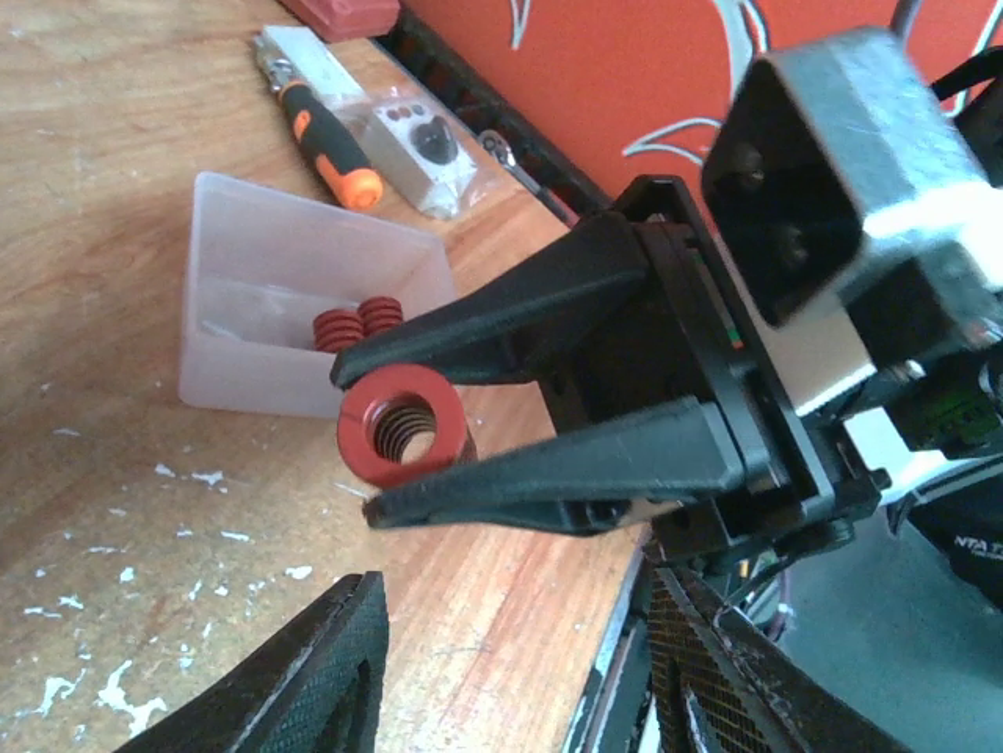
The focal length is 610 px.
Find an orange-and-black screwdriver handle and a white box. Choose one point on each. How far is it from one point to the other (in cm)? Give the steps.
Orange-and-black screwdriver handle: at (329, 148), depth: about 44.3 cm
White box: at (276, 258), depth: about 36.9 cm
Offset in the image plane: about 9.6 cm
Depth offset = 44.3 - 36.9 = 7.4 cm
Total distance = sqrt(offset in the image plane^2 + depth offset^2) = sqrt(9.6^2 + 7.4^2) = 12.1 cm
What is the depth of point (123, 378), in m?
0.31
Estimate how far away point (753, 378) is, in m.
0.15
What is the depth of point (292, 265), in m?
0.38
